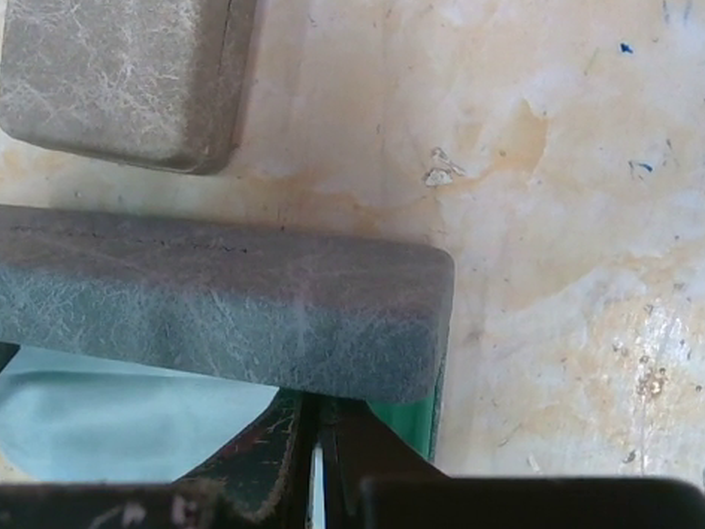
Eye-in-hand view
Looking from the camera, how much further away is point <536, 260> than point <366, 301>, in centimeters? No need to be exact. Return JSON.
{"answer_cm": 7}
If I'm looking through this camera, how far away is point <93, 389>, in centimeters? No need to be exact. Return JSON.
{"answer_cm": 18}
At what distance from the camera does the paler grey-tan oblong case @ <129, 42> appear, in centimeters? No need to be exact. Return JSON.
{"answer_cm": 16}
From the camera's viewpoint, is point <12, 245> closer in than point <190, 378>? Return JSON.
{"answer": true}
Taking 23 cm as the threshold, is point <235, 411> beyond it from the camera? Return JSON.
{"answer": false}
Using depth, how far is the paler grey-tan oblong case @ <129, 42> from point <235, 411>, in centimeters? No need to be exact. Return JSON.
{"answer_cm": 11}
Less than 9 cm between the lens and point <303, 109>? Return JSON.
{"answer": false}
